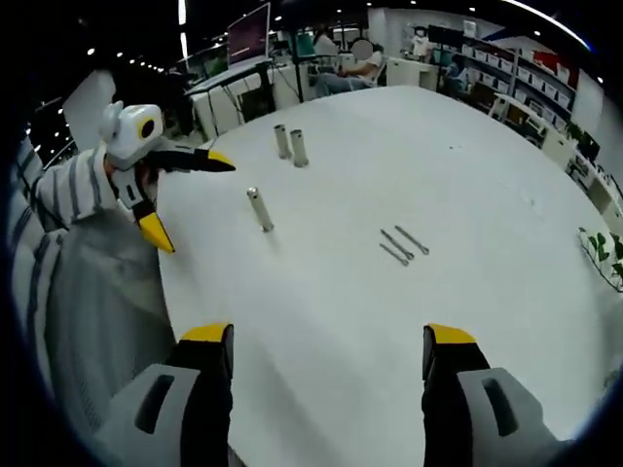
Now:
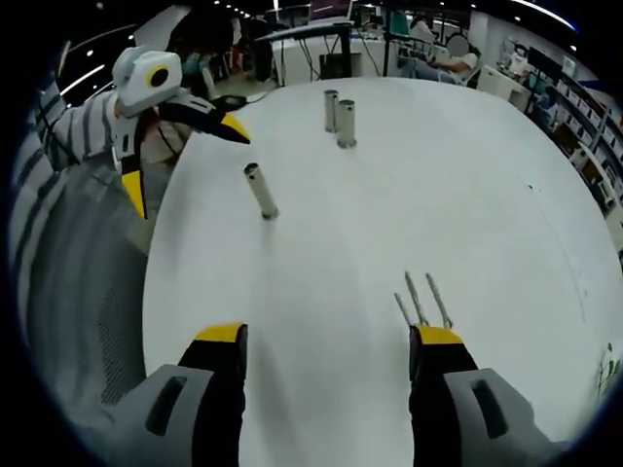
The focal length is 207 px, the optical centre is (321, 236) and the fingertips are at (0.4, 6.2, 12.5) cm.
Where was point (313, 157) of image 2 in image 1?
[281, 179]
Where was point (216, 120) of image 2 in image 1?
[203, 157]
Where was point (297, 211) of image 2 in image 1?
[289, 221]
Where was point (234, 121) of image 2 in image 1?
[218, 154]
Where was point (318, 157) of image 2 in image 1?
[283, 178]
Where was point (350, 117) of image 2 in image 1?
[301, 142]
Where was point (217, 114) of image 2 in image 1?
[202, 152]
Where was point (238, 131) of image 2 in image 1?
[224, 162]
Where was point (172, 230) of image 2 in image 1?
[183, 265]
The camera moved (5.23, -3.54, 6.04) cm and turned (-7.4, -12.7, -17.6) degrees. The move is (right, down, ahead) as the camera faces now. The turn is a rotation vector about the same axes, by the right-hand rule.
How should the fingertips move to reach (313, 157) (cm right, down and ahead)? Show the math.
In image 1: (281, 179)
Lens distortion: small
Corrected for the turn = (281, 179) rotated by (7.4, 12.7, 17.6) degrees = (350, 147)
Disparity in x = 350 − 313 = 37 px
Pixels from centre = 350 − 321 = 29 px
Depth = (focal length × move right − pixels from centre × move ahead) / disparity = (207 × 5.23 − 29 × 6.04) / 37 = (1082.61 − 175.16) / 37 = 907.45 / 37 = 24.5 cm
Right of the camera ≈ -1.0 cm
Down from the camera ≈ -10.0 cm
From the fingertips = (right, down, depth) − fingertips = (-1.0, -10.0, 24.5) − (0.4, 6.2, 12.5) = (-1.4, -16.2, 12.0) cm
Between the fingers? no
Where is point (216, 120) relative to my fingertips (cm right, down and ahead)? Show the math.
In image 1: (203, 157)
Lens distortion: noticeable, but triangulation still works here
Corrected for the turn = (203, 157) rotated by (7.4, 12.7, 17.6) degrees = (283, 108)
Disparity in x = 283 − 216 = 67 px
Pixels from centre = 283 − 321 = -38 px
Depth = (focal length × move right − pixels from centre × move ahead) / disparity = (207 × 5.23 − (-38) × 6.04) / 67 = (1082.61 − (-229.52)) / 67 = 1312.13 / 67 = 19.6 cm
Right of the camera ≈ -12.7 cm
Down from the camera ≈ -14.1 cm
From the fingertips = (right, down, depth) − fingertips = (-12.7, -14.1, 19.6) − (0.4, 6.2, 12.5) = (-13.1, -20.3, 7.1) cm
Between the fingers? no
